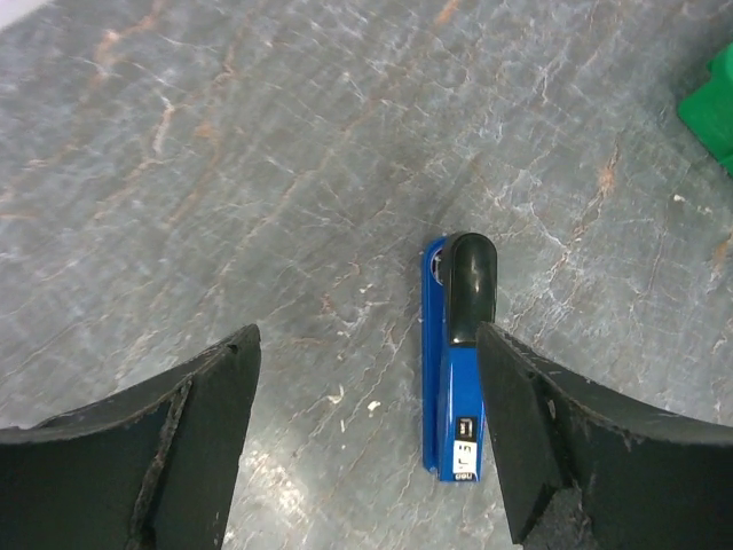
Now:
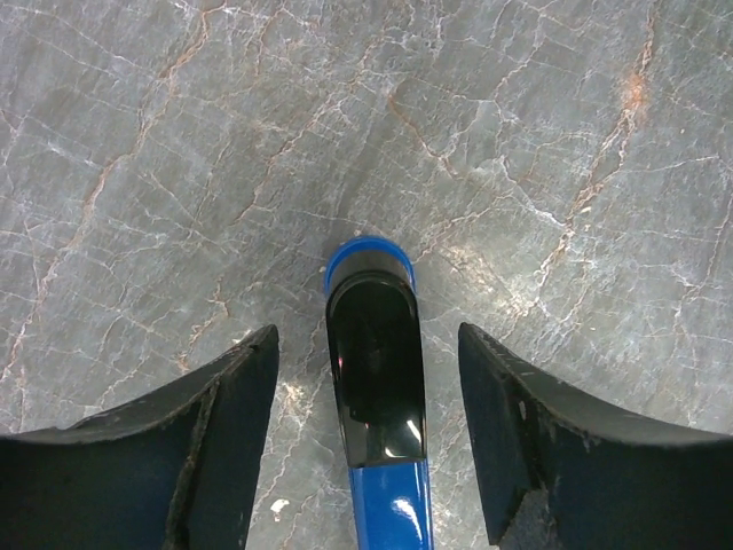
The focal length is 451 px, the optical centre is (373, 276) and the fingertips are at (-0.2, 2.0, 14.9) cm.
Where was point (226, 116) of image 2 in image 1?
[375, 157]
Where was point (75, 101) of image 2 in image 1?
[288, 136]
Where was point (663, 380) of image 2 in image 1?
[623, 351]
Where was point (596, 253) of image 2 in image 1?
[583, 266]
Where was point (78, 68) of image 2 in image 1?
[294, 119]
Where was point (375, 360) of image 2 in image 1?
[475, 286]
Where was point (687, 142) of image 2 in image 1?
[636, 209]
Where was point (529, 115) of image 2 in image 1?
[547, 181]
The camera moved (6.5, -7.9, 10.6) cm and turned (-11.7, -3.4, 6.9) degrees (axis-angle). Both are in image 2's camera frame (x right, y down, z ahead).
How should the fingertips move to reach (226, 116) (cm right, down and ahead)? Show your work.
In image 1: (375, 157)
Lens distortion: small
Without the rotation = (375, 157) rotated by (11.7, 3.4, -6.9) degrees = (382, 50)
Disparity in x = 382 - 226 = 156 px
Pixels from centre = 382 - 373 = 9 px
Depth = (focal length × move right - pixels from centre × move ahead) / disparity = (451 × 6.5 - 9 × 10.6) / 156 = (2931.5 - 95.4) / 156 = 2836.1 / 156 = 18.2 cm
Right of the camera = (x - centre x) × depth / focal length = (226 - 373) × 18.2 / 451 = -5.9 cm
Down from the camera = (y - centre y) × depth / focal length = (116 - 276) × 18.2 / 451 = -6.5 cm
From the fingertips = (right, down, depth) - fingertips = (-5.9, -6.5, 18.2) - (-0.2, 2.0, 14.9) = (-5.7, -8.5, 3.3) cm
Between the fingers? no
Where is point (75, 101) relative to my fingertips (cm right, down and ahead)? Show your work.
In image 1: (288, 136)
Lens distortion: small
Without the rotation = (288, 136) rotated by (11.7, 3.4, -6.9) degrees = (286, 40)
Disparity in x = 286 - 75 = 211 px
Pixels from centre = 286 - 373 = -87 px
Depth = (focal length × move right - pixels from centre × move ahead) / disparity = (451 × 6.5 - (-87) × 10.6) / 211 = (2931.5 - (-922.2)) / 211 = 3853.7 / 211 = 18.3 cm
Right of the camera ≈ -12.3 cm
Down from the camera ≈ -7.2 cm
From the fingertips = (right, down, depth) - fingertips = (-12.3, -7.2, 18.3) - (-0.2, 2.0, 14.9) = (-12.1, -9.2, 3.4) cm
Between the fingers? no
